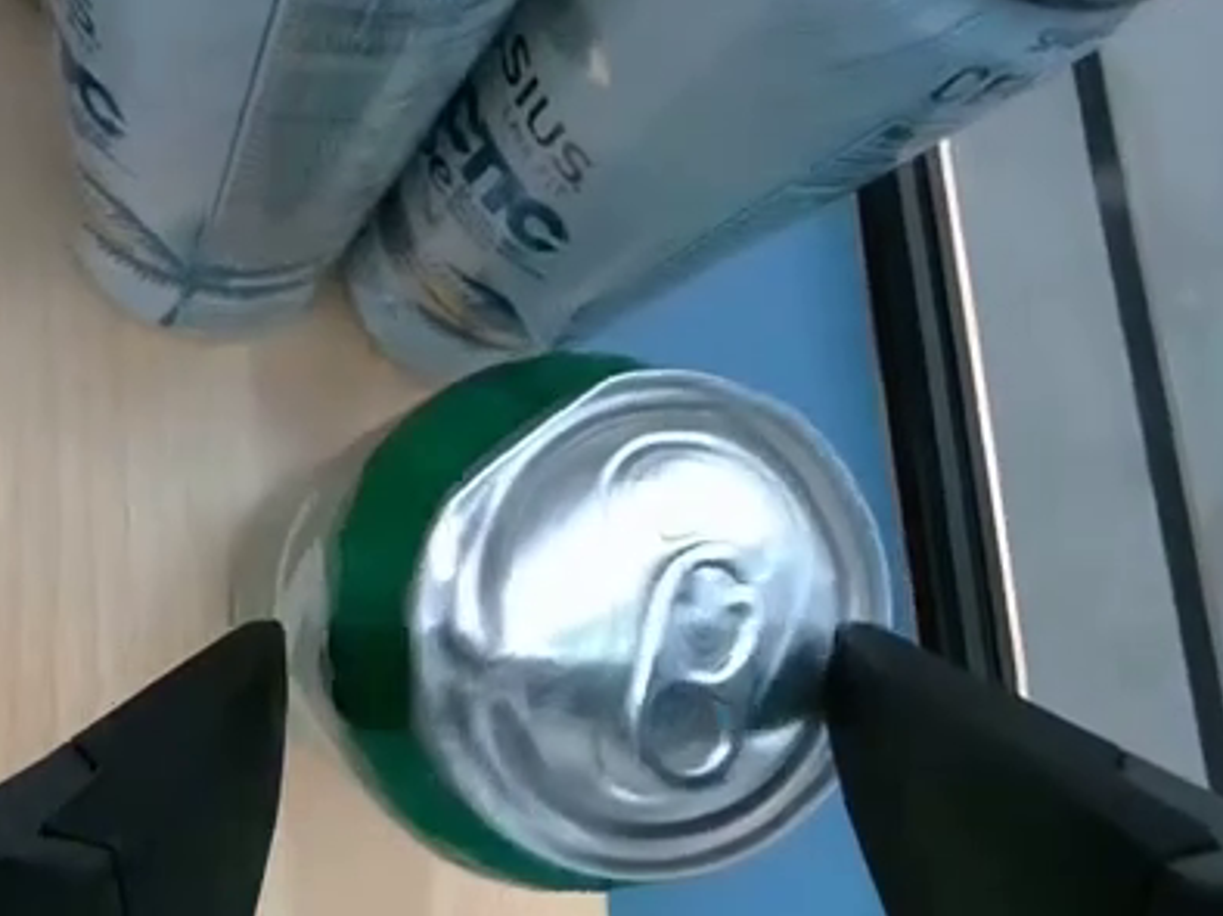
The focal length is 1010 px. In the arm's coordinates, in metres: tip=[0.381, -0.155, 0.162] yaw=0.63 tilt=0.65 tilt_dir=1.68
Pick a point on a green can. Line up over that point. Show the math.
Green can: pixel (603, 666)
Spot straight below the gripper: (572, 671)
Error right in the image ≈ 0.000 m
Error up in the image ≈ 0.000 m
Image right, in the arm's axes = (cos(yaw), sin(yaw)) = (cos(0.63), sin(0.63)) = (0.808, 0.589)
Image up, in the arm's axes = (-sin(yaw), cos(yaw)) = (-0.589, 0.808)
Move = error right × image right + error up × image up = 0.000 × (0.808, 0.589) + 0.000 × (-0.589, 0.808) = (0.000, 0.000) m
New position = tip + move = (0.381, -0.155) + (0.000, 0.000) = (0.381, -0.155) m
Length of the move = √(0.000² + 0.000²) = 0.000 m
Lined up already (within 0.02 m)? 0.000 < 0.02, so yes
